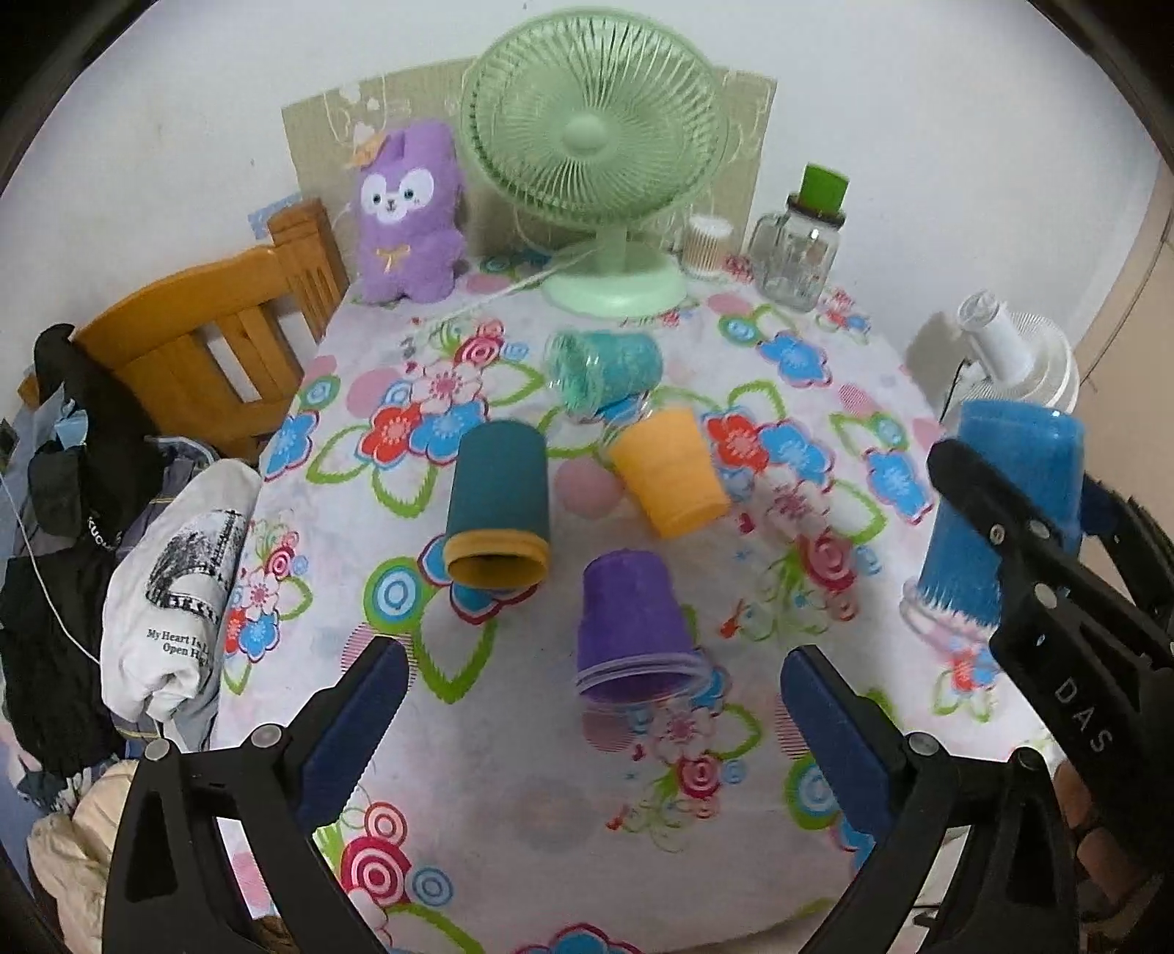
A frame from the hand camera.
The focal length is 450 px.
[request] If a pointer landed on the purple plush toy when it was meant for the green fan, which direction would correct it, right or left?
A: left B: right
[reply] B
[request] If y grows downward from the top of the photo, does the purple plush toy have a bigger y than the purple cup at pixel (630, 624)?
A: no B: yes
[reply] A
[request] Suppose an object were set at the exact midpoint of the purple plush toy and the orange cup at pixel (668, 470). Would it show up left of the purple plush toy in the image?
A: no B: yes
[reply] A
